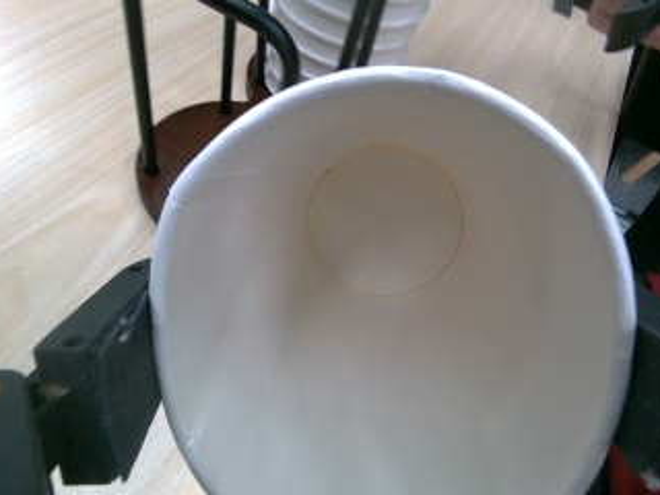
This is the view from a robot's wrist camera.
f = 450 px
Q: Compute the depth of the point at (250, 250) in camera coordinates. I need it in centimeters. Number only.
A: 10.5
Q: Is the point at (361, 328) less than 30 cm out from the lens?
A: yes
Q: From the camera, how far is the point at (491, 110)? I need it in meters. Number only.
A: 0.070
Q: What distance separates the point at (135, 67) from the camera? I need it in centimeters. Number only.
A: 17.5
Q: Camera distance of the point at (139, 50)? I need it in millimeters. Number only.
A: 169
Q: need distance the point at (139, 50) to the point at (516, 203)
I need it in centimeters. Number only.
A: 15.1
